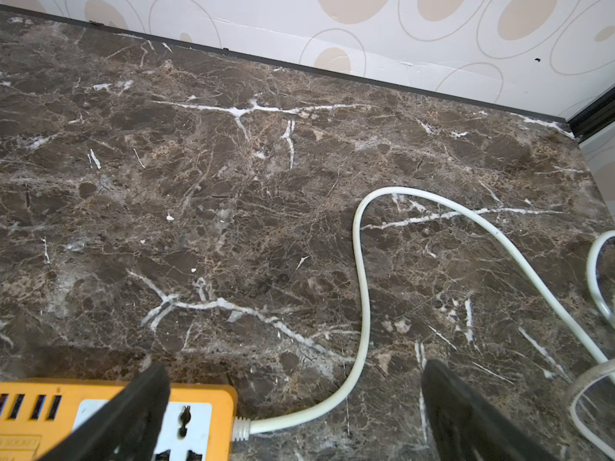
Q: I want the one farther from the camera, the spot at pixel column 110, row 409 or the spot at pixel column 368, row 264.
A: spot at pixel column 368, row 264
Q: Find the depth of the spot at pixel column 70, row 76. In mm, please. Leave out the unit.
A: 292
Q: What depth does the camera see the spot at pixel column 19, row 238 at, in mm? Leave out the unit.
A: 216
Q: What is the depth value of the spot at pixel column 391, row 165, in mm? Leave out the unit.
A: 324
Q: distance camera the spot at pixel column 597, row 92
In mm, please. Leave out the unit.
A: 416
